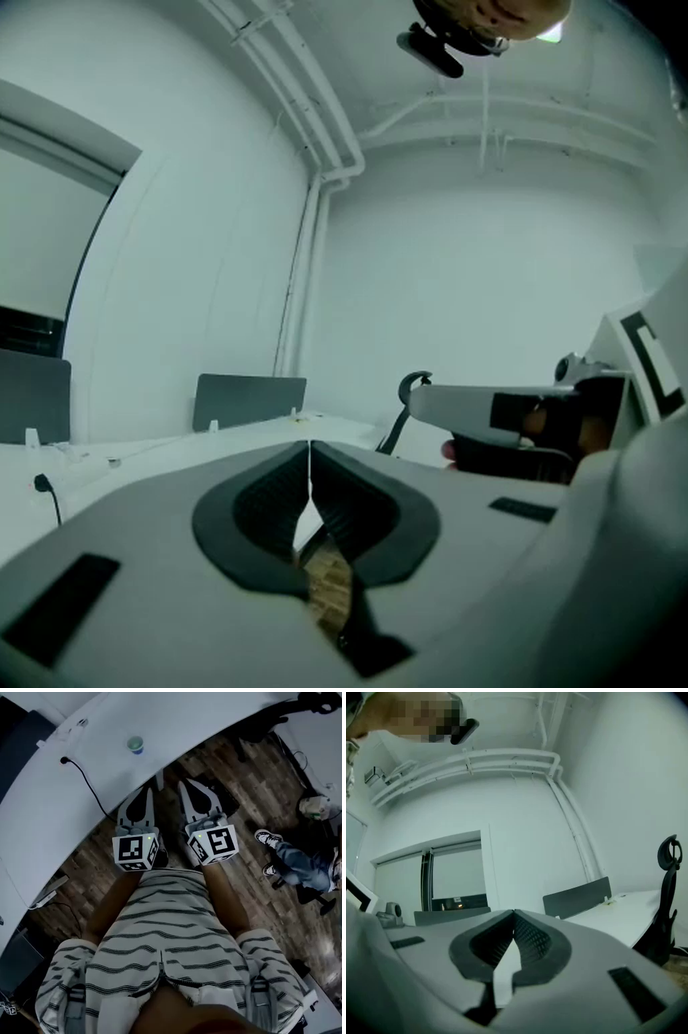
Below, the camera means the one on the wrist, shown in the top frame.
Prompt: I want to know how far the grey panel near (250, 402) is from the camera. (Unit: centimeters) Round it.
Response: About 89 cm from the camera.

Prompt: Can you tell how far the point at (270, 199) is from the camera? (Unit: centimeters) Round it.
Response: 106 cm.

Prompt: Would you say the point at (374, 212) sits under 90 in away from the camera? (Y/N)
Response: Y

